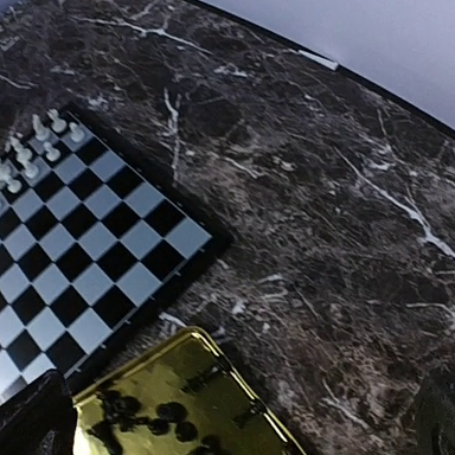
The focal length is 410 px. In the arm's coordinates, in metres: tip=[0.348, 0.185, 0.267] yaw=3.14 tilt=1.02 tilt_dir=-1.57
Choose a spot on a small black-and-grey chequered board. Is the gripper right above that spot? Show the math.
Small black-and-grey chequered board: pixel (79, 254)
Going straight down, the gripper lands at: (250, 419)
Error right in the picture ≈ -0.163 m
Error up in the picture ≈ 0.145 m
Picture right, in the arm's axes = (cos(yaw), sin(yaw)) = (cos(3.14), sin(3.14)) = (-1.000, 0.002)
Picture up, in the arm's axes = (-sin(yaw), cos(yaw)) = (-0.002, -1.000)
Move = error right × picture right + error up × picture up = -0.163 × (-1.000, 0.002) + 0.145 × (-0.002, -1.000) = (0.163, -0.145) m
Target = tip + move = (0.348, 0.185) + (0.163, -0.145) = (0.511, 0.040) m
Length of the move = √(0.163² + (-0.145)²) = 0.218 m
Lined up (within 0.02 m)? 0.218 ≥ 0.02, so no
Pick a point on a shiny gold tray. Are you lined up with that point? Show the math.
Shiny gold tray: pixel (185, 370)
Going straight down, the gripper lands at: (250, 419)
Error right in the picture ≈ -0.056 m
Error up in the picture ≈ 0.043 m
Picture right, in the arm's axes = (cos(yaw), sin(yaw)) = (cos(3.14), sin(3.14)) = (-1.000, 0.002)
Picture up, in the arm's axes = (-sin(yaw), cos(yaw)) = (-0.002, -1.000)
Move = error right × picture right + error up × picture up = -0.056 × (-1.000, 0.002) + 0.043 × (-0.002, -1.000) = (0.056, -0.043) m
Target = tip + move = (0.348, 0.185) + (0.056, -0.043) = (0.404, 0.142) m
Length of the move = √(0.056² + (-0.043)²) = 0.071 m
Lined up (within 0.02 m)? 0.071 ≥ 0.02, so no
